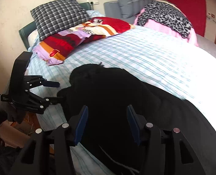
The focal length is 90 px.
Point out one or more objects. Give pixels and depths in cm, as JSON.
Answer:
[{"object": "dark pants", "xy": [107, 90], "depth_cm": 19.9}, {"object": "plaid pillow", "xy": [60, 15], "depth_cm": 47.7}]

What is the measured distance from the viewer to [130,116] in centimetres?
9.9

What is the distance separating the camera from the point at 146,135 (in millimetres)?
68

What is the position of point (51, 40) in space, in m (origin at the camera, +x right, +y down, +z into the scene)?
(-0.335, -0.274, 0.430)

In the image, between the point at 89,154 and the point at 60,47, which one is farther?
the point at 60,47

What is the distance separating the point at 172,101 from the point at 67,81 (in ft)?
1.026

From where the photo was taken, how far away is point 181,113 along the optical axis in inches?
6.59

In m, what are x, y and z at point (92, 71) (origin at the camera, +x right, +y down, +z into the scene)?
(-0.040, -0.040, 0.238)

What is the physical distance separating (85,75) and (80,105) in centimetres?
7.9

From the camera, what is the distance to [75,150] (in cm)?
15.6

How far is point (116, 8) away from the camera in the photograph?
97.1 cm

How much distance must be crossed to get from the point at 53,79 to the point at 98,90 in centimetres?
19.8

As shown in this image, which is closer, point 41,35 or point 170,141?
point 170,141

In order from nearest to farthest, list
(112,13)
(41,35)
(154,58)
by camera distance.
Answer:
(154,58), (41,35), (112,13)

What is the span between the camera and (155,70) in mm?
308

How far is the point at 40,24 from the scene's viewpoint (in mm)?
431

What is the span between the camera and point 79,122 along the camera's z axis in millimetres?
83

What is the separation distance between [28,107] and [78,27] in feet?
2.198
